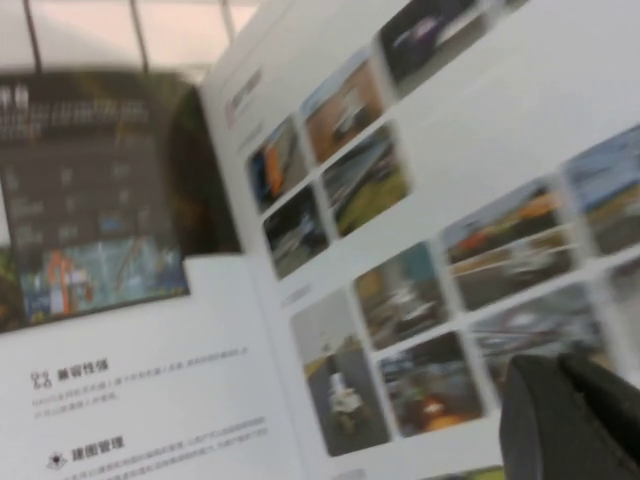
distance from camera to the spot at pixel (241,307) (meters)	0.26
Euclidean distance the spot at pixel (580,277) to the page at (420,229) (meters)	0.05
deeper of the page at (420,229) and the spot at pixel (151,98)	spot at pixel (151,98)
the spot at pixel (580,277) z-depth (meters)	0.16
the spot at pixel (407,36) depth (from camera) (meters)	0.20
the spot at pixel (493,127) distance to camera (meters)	0.18
